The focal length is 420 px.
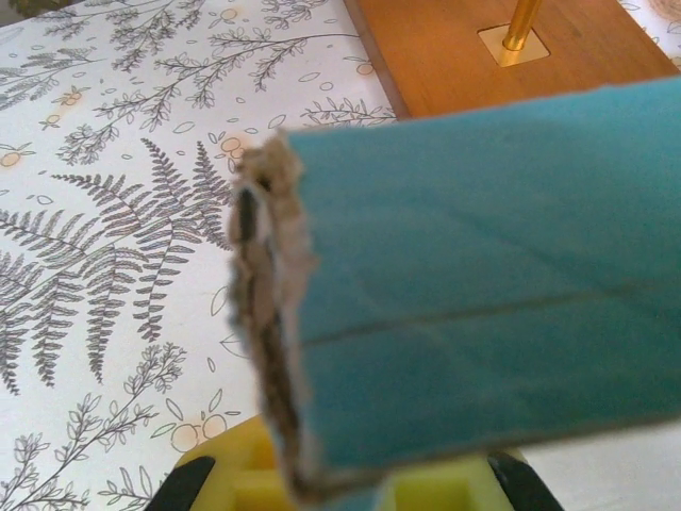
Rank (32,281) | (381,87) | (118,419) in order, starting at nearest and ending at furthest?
(118,419)
(32,281)
(381,87)

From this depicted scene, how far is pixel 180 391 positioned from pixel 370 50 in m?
0.179

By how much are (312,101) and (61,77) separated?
0.137 m

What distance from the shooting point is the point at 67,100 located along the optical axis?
0.692 ft

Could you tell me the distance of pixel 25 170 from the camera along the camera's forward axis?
0.193 m

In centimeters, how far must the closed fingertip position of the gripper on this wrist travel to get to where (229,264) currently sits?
9.4

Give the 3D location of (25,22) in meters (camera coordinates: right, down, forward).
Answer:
(-0.185, -0.135, 0.239)

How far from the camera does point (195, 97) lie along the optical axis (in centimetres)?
20.8

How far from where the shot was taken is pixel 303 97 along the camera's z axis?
0.205 metres

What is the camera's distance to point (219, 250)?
171 millimetres

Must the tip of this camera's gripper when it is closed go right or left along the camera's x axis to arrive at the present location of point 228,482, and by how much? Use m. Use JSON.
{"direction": "left", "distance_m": 0.018}

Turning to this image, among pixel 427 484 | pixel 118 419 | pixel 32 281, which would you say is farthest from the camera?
pixel 32 281

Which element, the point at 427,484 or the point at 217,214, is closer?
the point at 427,484

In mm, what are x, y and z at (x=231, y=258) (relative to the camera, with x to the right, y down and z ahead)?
(-46, 1, 170)

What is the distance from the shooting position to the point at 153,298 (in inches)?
6.44

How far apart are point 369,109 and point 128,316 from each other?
0.462 feet

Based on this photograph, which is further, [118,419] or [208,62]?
[208,62]

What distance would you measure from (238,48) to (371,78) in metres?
0.075

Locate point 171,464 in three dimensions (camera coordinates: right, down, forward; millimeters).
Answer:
(-58, 70, 138)

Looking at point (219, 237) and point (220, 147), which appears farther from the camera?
point (220, 147)

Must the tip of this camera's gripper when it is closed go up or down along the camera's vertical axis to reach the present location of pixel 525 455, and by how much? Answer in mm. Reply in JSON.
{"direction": "down", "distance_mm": 31}

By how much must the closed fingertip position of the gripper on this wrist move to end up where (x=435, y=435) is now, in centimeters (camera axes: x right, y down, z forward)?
(1.4, -0.2, -2.0)

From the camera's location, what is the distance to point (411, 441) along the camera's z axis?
2.86 inches

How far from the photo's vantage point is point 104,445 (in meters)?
0.142

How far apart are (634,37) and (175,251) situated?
0.227 m

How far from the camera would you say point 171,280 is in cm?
16.7

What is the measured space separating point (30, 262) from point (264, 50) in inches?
5.96
